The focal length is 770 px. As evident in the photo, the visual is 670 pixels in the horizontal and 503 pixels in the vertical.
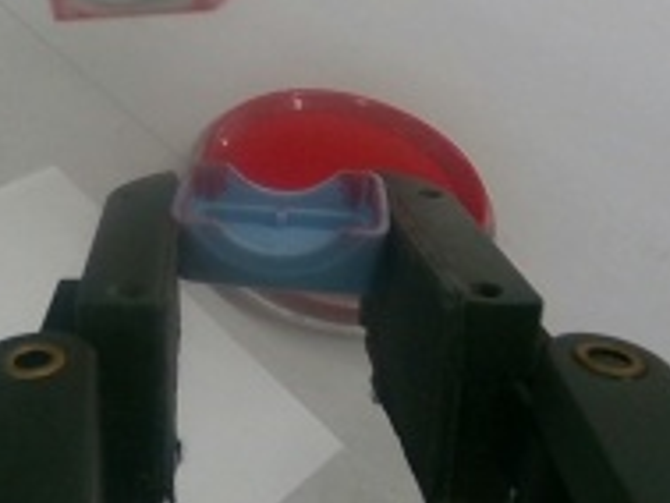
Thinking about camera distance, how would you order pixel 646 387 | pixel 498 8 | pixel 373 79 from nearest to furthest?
pixel 646 387
pixel 373 79
pixel 498 8

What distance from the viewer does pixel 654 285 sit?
224mm

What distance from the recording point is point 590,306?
212mm

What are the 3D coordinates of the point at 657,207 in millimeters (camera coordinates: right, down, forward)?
(95, -14, 249)

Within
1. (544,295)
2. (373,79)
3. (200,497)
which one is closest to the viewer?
(200,497)

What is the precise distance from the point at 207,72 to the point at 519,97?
10.8 centimetres

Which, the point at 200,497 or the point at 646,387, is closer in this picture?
the point at 646,387

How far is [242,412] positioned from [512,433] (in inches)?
3.82

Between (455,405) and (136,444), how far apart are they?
0.029 m

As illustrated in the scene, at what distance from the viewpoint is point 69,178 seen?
19.8 cm

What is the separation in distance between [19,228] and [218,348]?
0.059 meters

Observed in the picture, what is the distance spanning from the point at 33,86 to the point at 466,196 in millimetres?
129

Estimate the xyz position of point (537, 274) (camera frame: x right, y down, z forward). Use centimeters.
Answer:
(5.2, 0.6, 21.6)

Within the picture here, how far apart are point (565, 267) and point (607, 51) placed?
0.433 feet

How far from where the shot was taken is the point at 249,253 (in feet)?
0.262

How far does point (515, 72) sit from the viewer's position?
288mm

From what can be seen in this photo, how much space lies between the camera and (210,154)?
195 mm

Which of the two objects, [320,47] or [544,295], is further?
[320,47]

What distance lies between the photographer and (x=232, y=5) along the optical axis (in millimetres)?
278

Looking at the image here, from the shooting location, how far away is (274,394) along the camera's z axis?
6.67 inches

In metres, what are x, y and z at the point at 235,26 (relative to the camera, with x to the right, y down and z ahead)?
(-0.035, -0.080, 0.268)

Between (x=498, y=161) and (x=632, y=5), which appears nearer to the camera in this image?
(x=498, y=161)

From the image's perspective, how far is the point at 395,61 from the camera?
275 millimetres
